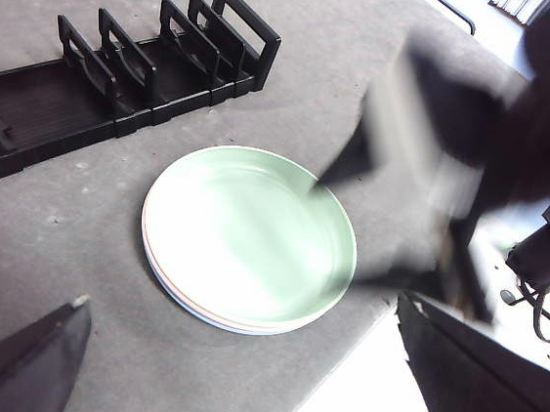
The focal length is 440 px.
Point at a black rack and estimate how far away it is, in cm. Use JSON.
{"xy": [47, 109], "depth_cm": 47.0}
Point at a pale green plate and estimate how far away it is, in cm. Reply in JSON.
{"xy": [253, 249], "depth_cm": 44.1}
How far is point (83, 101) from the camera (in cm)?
49.0
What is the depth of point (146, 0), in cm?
64.4
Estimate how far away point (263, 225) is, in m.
0.46
